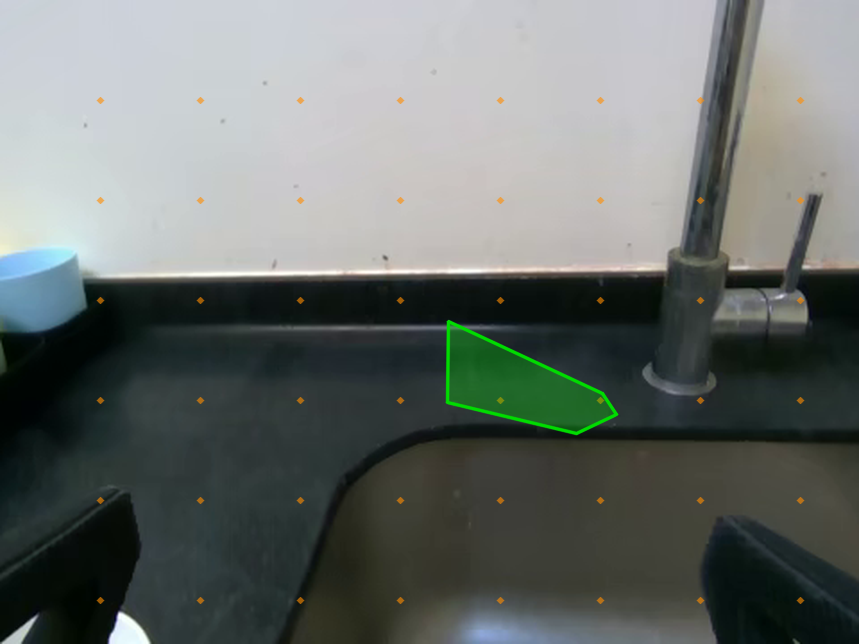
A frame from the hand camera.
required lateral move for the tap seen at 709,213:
Right
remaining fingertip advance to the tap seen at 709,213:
0.282 meters
